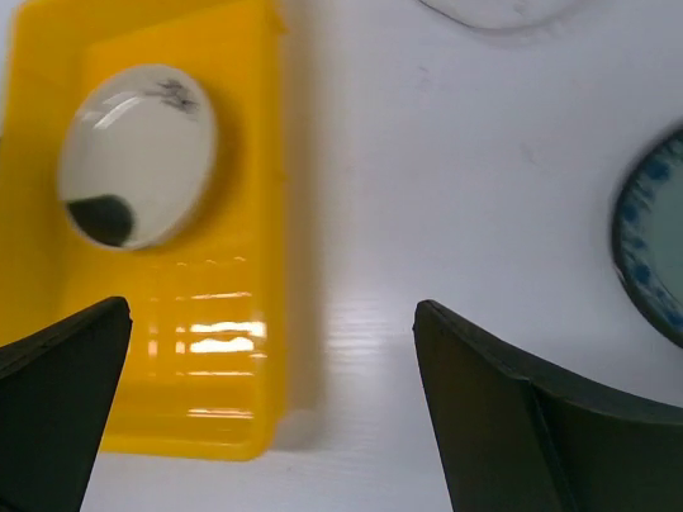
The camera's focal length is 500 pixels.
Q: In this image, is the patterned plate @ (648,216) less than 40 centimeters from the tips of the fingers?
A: Yep.
